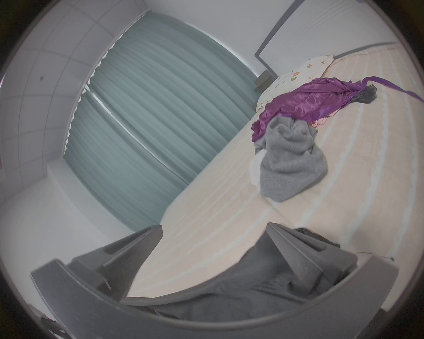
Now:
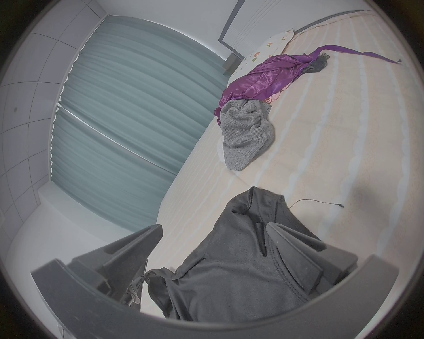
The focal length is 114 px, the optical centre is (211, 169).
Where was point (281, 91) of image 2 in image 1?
[327, 116]
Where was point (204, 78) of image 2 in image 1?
[233, 91]
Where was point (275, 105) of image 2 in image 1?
[322, 131]
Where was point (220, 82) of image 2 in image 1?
[250, 98]
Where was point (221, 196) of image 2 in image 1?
[250, 229]
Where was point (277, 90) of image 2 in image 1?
[324, 115]
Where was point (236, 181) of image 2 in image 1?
[274, 214]
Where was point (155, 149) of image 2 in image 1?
[172, 153]
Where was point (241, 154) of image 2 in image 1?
[287, 183]
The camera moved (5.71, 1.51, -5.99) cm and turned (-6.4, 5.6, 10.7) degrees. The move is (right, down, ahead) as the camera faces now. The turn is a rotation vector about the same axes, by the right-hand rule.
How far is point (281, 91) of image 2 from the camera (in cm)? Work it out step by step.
Same point in image 1: (327, 116)
Lens distortion: too large to triangulate
Depth by eye ≈ 30.0 cm
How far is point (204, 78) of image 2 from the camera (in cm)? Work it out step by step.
Same point in image 1: (233, 91)
Lens distortion: too large to triangulate
Depth by eye ≈ 122.6 cm
